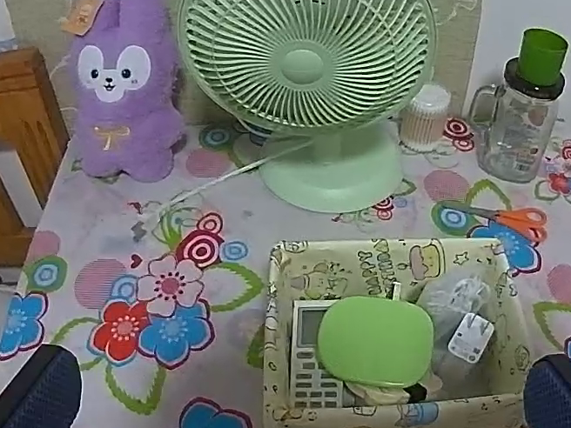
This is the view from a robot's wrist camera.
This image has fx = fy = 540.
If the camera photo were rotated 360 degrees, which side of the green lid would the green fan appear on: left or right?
left
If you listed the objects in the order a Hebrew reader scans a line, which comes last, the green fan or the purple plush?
the purple plush
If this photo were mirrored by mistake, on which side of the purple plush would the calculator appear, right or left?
left
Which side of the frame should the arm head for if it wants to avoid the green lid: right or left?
left
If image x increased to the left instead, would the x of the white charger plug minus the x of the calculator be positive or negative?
negative
